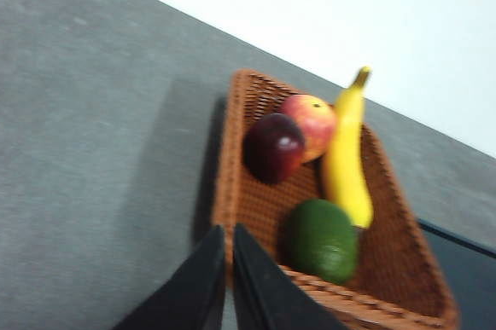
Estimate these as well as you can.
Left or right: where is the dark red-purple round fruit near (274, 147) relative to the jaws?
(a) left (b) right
b
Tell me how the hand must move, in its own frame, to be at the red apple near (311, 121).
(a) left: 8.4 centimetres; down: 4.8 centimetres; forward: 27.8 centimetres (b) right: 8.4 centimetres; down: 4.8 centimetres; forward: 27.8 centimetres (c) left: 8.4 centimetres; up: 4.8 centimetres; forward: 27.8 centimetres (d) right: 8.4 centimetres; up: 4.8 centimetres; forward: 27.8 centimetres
b
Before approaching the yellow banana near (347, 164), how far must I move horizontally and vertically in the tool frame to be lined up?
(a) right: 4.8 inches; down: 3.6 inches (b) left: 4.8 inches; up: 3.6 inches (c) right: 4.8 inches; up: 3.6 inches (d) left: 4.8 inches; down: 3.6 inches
a
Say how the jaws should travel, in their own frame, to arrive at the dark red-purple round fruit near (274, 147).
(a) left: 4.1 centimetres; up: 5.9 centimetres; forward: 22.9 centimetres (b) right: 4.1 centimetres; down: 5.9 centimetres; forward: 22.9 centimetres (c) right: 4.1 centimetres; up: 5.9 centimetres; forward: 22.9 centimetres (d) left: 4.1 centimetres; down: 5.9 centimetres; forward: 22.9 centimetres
b
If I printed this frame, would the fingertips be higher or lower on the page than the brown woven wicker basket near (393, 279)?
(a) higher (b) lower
a
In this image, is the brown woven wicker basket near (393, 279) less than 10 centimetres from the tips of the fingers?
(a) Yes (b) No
b
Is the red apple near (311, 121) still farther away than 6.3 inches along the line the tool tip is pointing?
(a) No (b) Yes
b
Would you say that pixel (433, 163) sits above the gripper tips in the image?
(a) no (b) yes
b
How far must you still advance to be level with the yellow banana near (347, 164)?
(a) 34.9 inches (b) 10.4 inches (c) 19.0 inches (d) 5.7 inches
b
